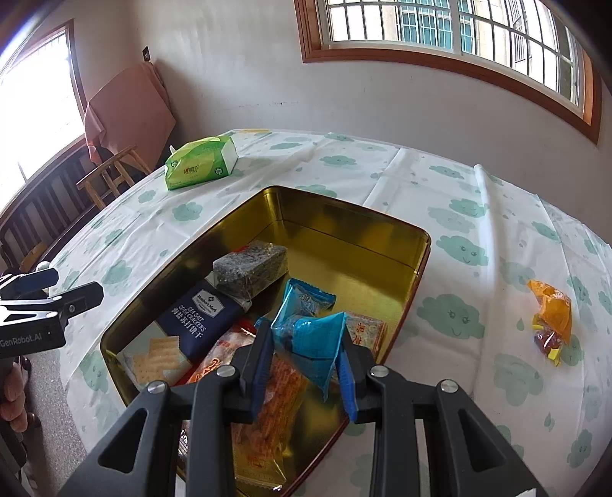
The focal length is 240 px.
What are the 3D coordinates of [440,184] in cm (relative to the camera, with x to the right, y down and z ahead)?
(24.9, -14.3, 35.1)

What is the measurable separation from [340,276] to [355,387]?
16.6cm

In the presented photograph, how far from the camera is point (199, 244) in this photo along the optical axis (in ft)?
0.71

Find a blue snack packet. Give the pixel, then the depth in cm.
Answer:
(314, 344), 10.0 cm

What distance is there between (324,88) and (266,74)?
375mm

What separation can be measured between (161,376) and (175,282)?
3.57 inches

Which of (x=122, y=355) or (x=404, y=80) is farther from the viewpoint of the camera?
(x=404, y=80)

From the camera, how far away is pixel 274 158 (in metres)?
0.42

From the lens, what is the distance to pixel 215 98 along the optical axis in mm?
1262

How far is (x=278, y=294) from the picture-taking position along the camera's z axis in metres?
0.22

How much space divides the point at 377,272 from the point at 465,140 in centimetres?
103.1

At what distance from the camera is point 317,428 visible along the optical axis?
5.68 inches

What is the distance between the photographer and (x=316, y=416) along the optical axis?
15.0 cm

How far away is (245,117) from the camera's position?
1279 millimetres

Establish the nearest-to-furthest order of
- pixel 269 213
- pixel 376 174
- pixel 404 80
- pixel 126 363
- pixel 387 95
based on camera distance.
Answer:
pixel 126 363
pixel 269 213
pixel 376 174
pixel 404 80
pixel 387 95

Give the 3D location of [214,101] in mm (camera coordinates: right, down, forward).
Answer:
(-613, -1153, 1284)

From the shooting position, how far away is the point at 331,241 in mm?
263

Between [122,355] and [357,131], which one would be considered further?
[357,131]
